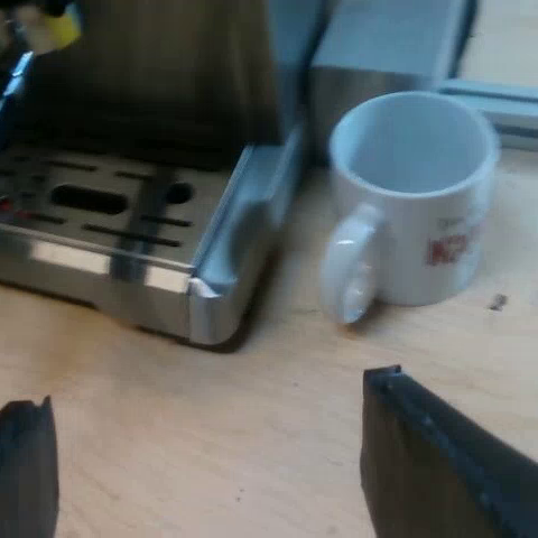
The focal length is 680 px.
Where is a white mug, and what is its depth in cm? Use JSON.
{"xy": [415, 196], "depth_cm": 33.9}
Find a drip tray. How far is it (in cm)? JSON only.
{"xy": [101, 207], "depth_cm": 43.6}
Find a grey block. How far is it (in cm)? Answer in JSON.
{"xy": [387, 56], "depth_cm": 42.8}
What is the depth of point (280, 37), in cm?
39.7
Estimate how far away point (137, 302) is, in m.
0.402
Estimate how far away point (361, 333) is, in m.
0.406
